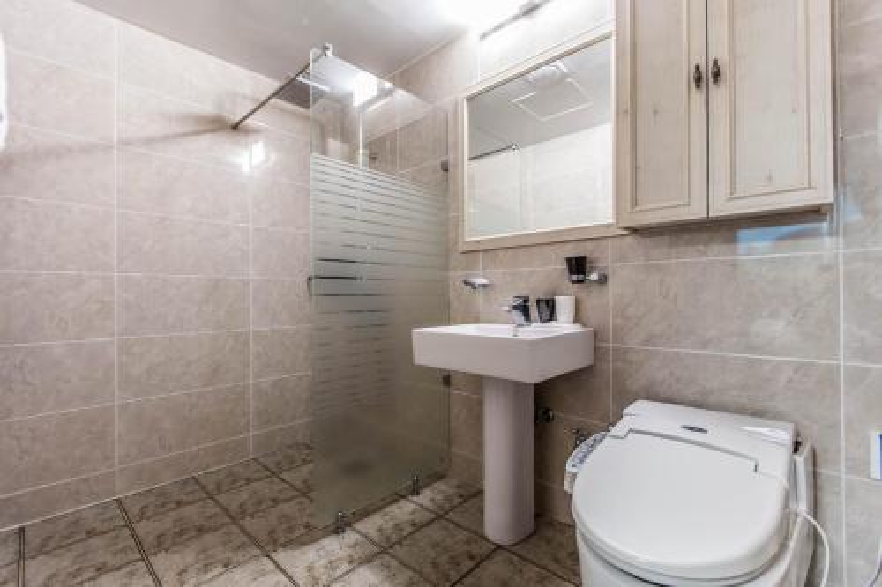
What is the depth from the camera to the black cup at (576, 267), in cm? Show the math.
Edge pixels: (577, 255), (576, 283)
Physical size across the view ≈ 11.4 cm
Size in pixels = √((577 − 576)² + (283 − 255)²) = 28 px
Focal length ≈ 390 px
Depth = focal length × physical size / size in pixels = 390 × 11.4 / 28 = 158.8 cm
